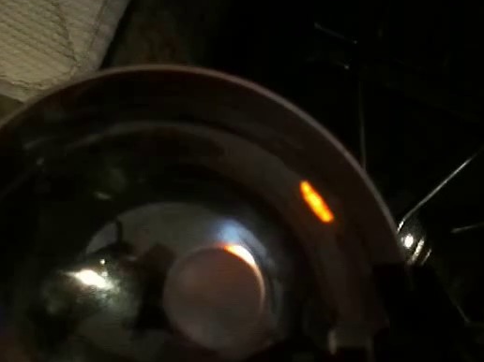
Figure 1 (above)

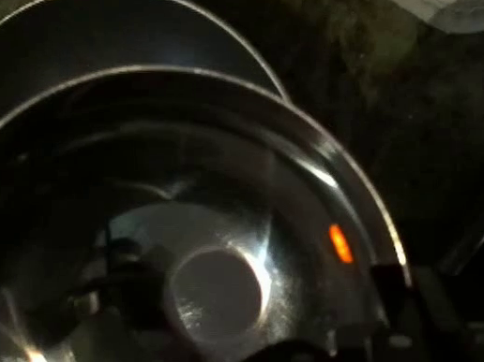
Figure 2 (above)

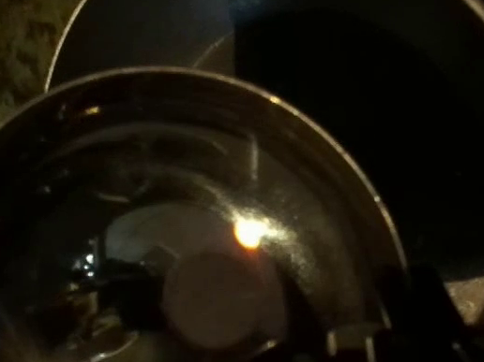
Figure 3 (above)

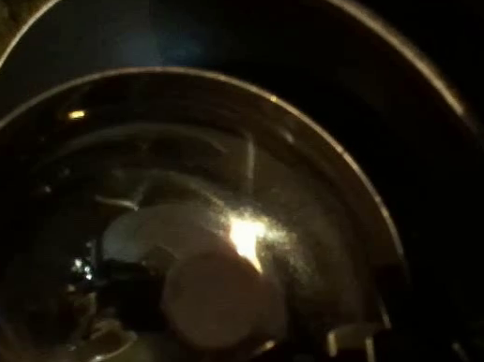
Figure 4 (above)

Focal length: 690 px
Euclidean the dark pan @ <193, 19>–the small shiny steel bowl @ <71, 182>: 5.9 cm
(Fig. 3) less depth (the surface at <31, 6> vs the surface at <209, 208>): the surface at <209, 208>
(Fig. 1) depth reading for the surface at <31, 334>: 20.0 cm
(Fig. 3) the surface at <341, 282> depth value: 19.4 cm
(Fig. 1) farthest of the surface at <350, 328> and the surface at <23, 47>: the surface at <23, 47>
